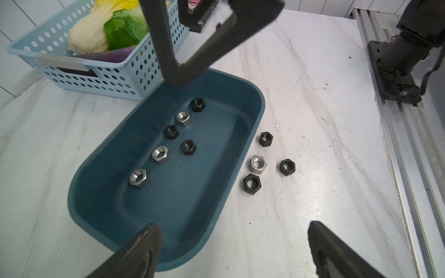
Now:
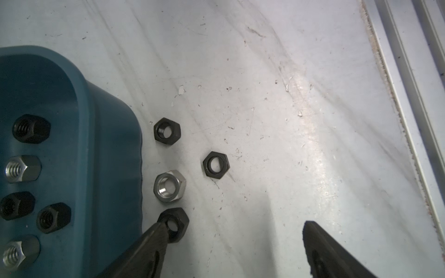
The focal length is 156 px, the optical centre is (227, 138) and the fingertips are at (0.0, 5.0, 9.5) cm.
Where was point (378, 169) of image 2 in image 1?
[382, 218]
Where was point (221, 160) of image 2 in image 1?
[291, 165]
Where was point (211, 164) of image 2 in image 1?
[284, 165]
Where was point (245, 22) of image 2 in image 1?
[320, 114]
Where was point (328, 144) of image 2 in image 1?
[353, 190]
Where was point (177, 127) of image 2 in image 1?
[271, 140]
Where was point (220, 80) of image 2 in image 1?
[300, 131]
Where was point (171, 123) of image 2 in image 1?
[270, 136]
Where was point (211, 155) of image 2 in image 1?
[287, 160]
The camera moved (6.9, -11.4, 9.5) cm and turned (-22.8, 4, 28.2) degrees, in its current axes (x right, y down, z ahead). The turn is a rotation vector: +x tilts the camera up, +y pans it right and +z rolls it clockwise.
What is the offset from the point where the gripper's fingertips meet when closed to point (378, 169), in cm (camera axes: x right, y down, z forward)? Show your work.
Same point in image 1: (382, 218)
Lens distortion: small
Corrected for the turn = (382, 218) rotated by (22.8, -4, -28.2) degrees = (362, 79)
Parallax in y = 79 − 169 = -90 px
Pixels from centre = 79 − 138 = -59 px
Depth = (focal length × move down − pixels from centre × move ahead) ÷ parallax = (156 × (-11.4) − (-59) × 9.5) ÷ (-90) = (-1778.4 − (-560.5)) ÷ (-90) = -1217.9 ÷ (-90) = 13.5 cm
Right of the camera ≈ 13.0 cm
Down from the camera ≈ 2.5 cm
Offset = (right, down, depth) − fingertips = (13.0, 2.5, 13.5) − (0.0, 5.0, 9.5) = (13.0, -2.5, 4.0) cm
If I closed now, would that point be between the fingertips? no
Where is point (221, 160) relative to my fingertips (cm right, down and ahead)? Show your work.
Same point in image 1: (291, 165)
Lens distortion: small
Corrected for the turn = (291, 165) rotated by (22.8, -4, -28.2) degrees = (272, 73)
Parallax in y = 73 − 160 = -87 px
Pixels from centre = 73 − 138 = -65 px
Depth = (focal length × move down − pixels from centre × move ahead) ÷ parallax = (156 × (-11.4) − (-65) × 9.5) ÷ (-87) = (-1778.4 − (-617.5)) ÷ (-87) = -1160.9 ÷ (-87) = 13.3 cm
Right of the camera ≈ -0.5 cm
Down from the camera ≈ 1.7 cm
Offset = (right, down, depth) − fingertips = (-0.5, 1.7, 13.3) − (0.0, 5.0, 9.5) = (-0.5, -3.3, 3.8) cm
If I closed now, would that point be between the fingertips? no
